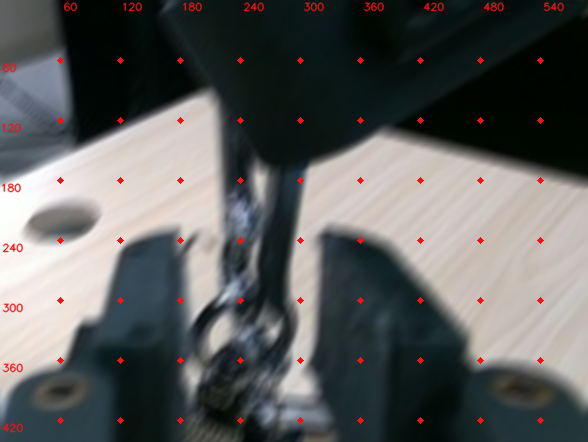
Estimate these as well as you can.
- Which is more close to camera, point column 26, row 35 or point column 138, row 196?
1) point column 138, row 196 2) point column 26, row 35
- 1
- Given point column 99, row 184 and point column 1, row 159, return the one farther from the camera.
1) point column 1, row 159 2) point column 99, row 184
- 1
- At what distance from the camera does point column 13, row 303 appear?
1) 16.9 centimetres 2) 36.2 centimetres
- 2
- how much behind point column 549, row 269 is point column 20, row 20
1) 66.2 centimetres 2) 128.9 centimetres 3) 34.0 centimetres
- 2
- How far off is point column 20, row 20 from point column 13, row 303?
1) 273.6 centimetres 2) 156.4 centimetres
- 2
